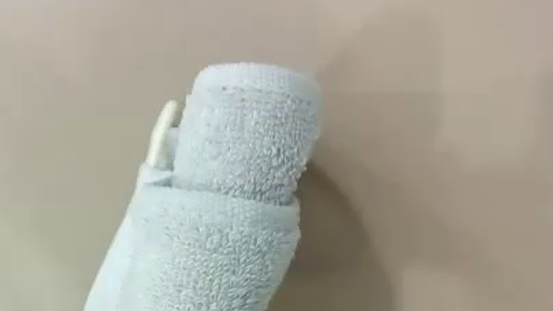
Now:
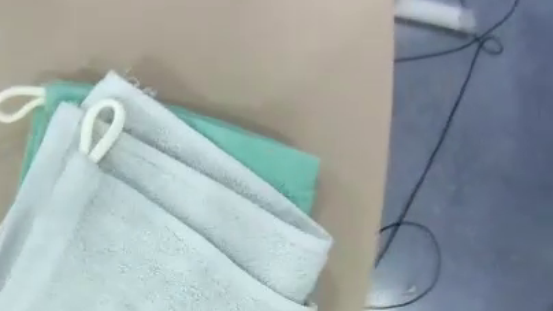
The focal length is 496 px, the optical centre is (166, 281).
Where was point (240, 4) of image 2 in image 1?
out of view
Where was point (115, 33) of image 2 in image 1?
out of view
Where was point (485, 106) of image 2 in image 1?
out of view
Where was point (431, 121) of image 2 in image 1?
out of view
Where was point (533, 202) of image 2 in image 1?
out of view
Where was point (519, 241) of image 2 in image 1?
out of view
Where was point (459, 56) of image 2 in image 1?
out of view
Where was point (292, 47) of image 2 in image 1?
out of view
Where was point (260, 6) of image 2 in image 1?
out of view
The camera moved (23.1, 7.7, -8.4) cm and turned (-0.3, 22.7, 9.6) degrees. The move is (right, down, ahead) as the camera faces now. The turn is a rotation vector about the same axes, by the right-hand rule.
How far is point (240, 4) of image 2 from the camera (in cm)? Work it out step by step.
In image 1: out of view, so can't triangulate
Estimated depth ≈ 27.0 cm
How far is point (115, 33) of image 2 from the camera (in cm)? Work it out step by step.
In image 1: out of view, so can't triangulate
Estimated depth ≈ 28.4 cm
